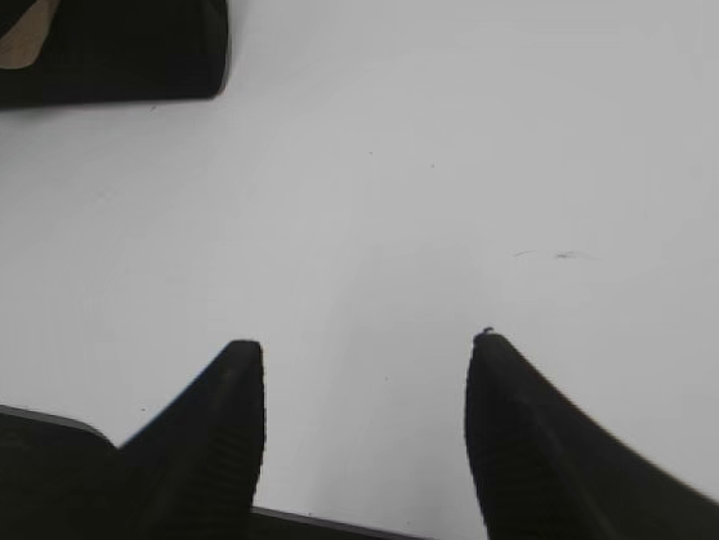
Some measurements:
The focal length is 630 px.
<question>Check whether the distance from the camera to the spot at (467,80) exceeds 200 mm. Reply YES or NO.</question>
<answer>YES</answer>
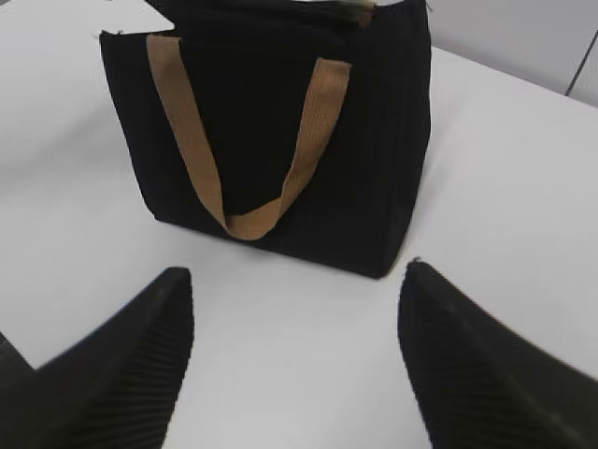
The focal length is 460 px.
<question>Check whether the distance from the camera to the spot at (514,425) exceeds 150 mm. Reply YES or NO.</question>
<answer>NO</answer>
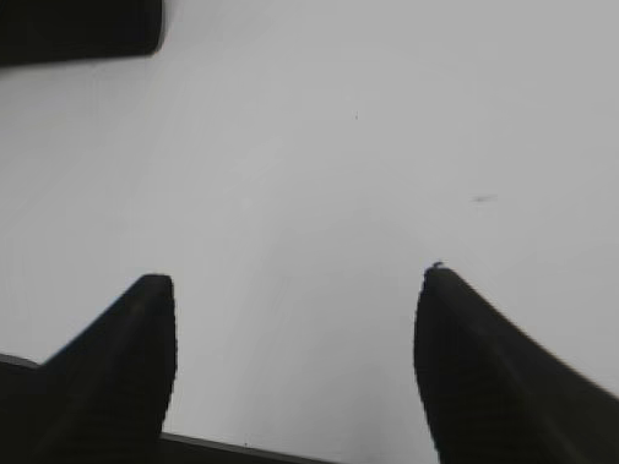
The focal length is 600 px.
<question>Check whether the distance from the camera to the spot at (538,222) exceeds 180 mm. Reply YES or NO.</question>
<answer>YES</answer>
